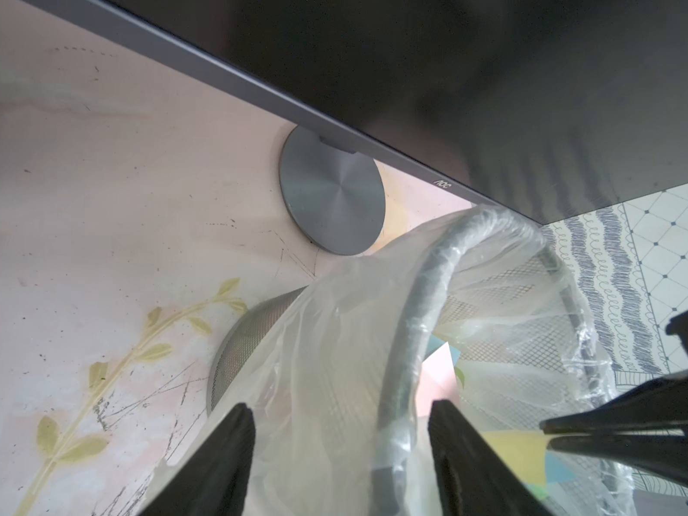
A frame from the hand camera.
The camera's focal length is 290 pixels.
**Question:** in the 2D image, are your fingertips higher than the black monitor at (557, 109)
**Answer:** No.

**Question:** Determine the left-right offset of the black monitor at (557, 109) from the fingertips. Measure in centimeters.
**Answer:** Right: 15.3 cm.

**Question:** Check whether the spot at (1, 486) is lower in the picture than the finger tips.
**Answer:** Yes.

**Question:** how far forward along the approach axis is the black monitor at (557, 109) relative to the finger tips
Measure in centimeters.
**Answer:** 16.7 cm.

